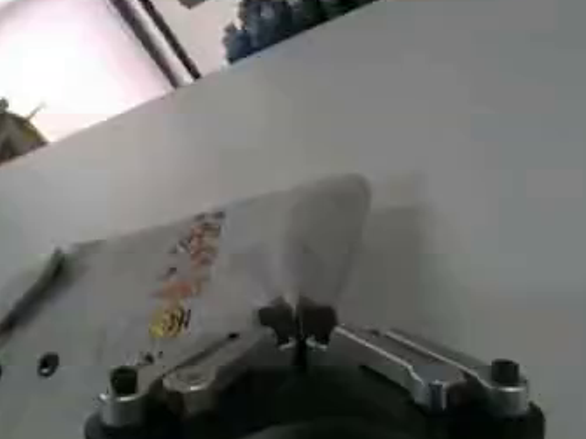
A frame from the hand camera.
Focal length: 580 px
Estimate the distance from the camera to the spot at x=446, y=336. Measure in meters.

Roughly 0.219 metres.

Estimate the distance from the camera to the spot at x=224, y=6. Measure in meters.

Roughly 2.067 metres.

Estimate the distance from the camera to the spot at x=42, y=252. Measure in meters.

Roughly 0.492 metres.

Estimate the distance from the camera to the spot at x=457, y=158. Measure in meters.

Roughly 0.290 metres.

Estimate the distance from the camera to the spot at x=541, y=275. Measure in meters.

Roughly 0.217 metres.

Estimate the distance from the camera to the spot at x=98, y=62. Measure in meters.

Roughly 2.435 metres.

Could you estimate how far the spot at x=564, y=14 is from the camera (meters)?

Roughly 0.331 metres.

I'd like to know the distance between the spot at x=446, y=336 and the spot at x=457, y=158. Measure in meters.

Roughly 0.106 metres.

